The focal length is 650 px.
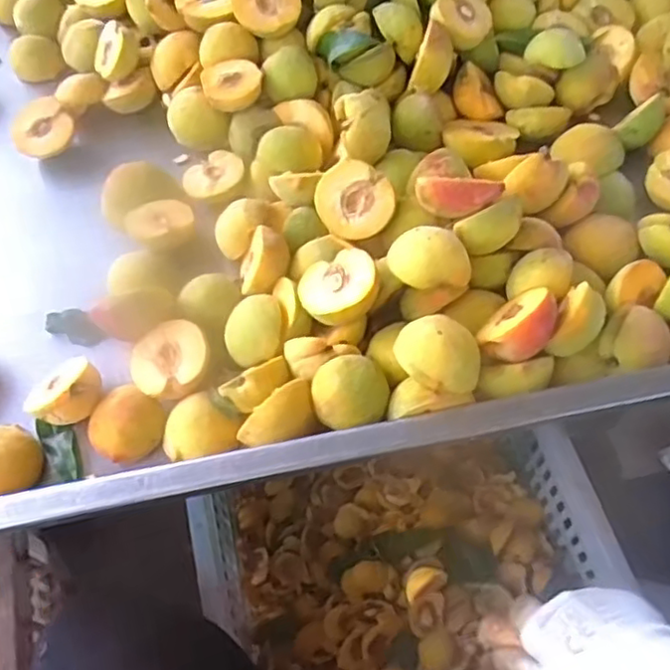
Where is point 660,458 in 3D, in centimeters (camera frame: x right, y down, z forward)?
(42.9, 16.3, 85.9)

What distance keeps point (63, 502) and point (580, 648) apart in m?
0.33

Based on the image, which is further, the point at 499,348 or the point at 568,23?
the point at 568,23

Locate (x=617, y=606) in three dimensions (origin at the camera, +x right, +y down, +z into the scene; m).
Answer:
(0.168, 0.162, 0.388)

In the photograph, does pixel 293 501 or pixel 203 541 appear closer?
pixel 203 541

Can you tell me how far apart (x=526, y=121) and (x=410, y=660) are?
19.52 inches

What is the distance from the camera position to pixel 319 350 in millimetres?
470

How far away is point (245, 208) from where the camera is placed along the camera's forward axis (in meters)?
0.53

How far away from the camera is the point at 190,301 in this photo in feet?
1.71

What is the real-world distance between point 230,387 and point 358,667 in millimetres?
299

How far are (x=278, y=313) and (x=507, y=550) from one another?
337 mm

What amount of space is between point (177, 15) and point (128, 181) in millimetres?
180

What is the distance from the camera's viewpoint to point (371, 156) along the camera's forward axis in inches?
21.48

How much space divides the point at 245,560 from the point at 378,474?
16.3cm

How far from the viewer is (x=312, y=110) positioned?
1.925 feet

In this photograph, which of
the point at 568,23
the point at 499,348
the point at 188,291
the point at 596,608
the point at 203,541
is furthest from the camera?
the point at 568,23

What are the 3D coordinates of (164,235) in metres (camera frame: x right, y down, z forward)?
(-0.145, -0.085, 0.553)

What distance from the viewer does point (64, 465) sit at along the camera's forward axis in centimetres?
48.4

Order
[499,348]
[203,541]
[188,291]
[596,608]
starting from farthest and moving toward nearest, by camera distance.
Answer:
[203,541] > [188,291] > [499,348] > [596,608]

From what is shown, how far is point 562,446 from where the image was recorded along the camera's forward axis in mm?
607

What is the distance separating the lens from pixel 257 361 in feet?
1.58

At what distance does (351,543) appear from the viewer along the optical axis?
66.3 cm
